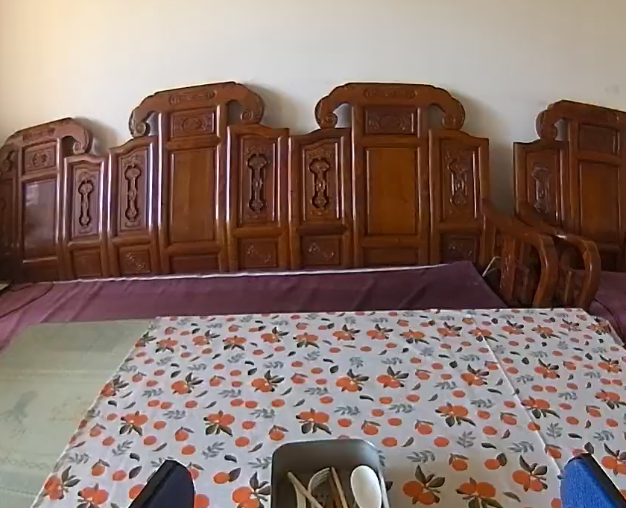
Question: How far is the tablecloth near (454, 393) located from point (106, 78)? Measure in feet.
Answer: Going straight from the tablecloth near (454, 393) to point (106, 78) covers 5.6 ft.

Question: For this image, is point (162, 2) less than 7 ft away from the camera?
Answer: Yes

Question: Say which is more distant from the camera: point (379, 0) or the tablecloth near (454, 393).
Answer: When point (379, 0) and the tablecloth near (454, 393) are compared by camera distance, the farther is point (379, 0).

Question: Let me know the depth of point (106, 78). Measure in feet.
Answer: In this image, the depth of point (106, 78) is roughly 5.3 ft.

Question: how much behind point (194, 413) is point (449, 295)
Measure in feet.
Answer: Point (449, 295) is farther from the camera than point (194, 413) by 2.2 ft.

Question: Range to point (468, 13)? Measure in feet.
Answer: From the lens, point (468, 13) is about 4.8 ft away.

